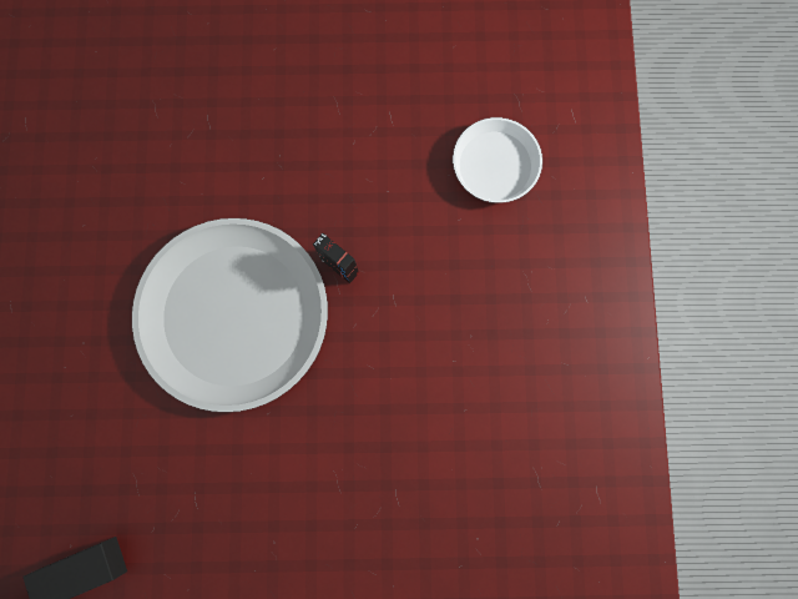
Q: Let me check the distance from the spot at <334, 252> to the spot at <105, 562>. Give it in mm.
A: 282
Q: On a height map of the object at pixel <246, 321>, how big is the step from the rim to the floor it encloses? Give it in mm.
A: 13
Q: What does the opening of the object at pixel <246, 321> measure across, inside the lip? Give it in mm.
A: 145
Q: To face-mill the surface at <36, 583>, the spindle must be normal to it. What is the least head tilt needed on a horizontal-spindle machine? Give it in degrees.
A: 90
